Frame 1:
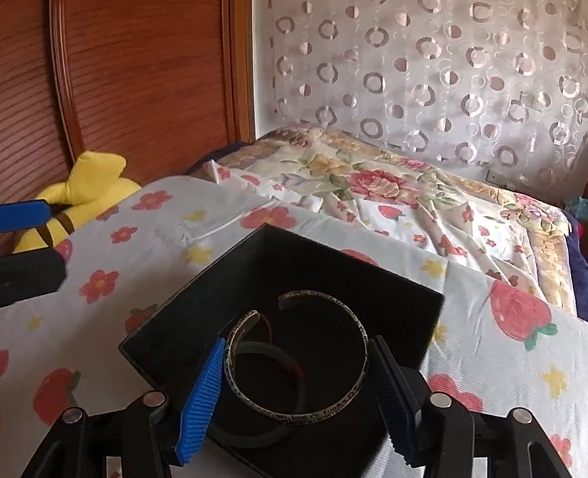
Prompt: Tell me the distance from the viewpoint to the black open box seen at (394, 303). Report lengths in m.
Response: Around 0.161 meters.

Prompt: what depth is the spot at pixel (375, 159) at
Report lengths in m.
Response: Around 1.166 meters.

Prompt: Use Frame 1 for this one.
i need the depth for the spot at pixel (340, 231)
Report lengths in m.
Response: Around 0.293 meters.

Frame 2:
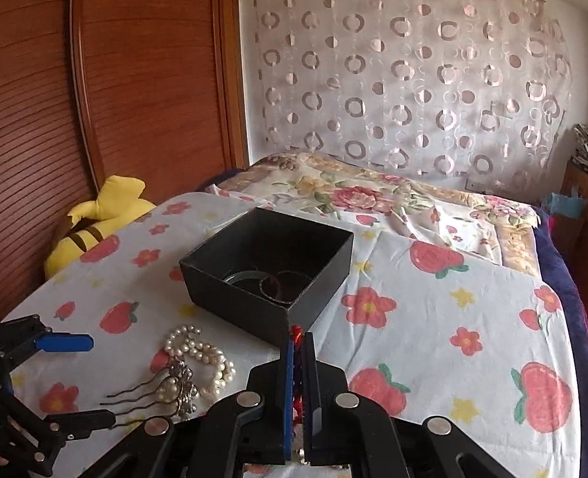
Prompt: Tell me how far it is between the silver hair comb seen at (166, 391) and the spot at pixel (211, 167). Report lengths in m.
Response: Around 1.256 meters.

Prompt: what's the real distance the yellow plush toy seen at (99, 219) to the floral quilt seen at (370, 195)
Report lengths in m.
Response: Around 0.997 meters.

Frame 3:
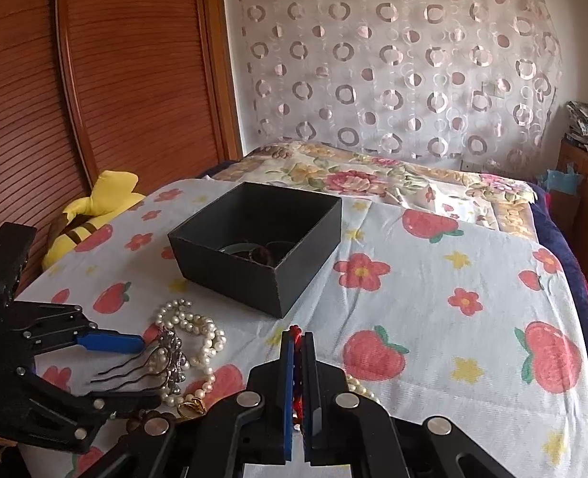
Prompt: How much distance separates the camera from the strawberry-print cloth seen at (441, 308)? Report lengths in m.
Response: Around 0.234 meters.

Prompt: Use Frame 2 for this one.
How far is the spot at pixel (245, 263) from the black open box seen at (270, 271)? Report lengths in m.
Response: Around 0.038 meters.

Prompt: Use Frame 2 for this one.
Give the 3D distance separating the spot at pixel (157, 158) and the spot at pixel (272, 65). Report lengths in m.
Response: Around 1.456 meters.

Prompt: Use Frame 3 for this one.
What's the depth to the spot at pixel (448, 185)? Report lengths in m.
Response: Around 1.093 meters.

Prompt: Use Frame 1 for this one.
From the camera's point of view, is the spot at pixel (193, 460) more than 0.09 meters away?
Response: Yes.

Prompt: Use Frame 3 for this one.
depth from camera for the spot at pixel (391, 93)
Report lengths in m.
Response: Around 1.762 meters.

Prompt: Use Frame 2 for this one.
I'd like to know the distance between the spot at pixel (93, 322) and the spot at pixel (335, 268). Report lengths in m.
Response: Around 0.281 meters.

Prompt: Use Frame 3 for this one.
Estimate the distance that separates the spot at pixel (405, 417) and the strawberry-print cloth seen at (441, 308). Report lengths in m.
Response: Around 0.111 meters.

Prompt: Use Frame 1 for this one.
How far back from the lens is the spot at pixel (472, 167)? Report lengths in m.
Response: Around 1.645 meters.

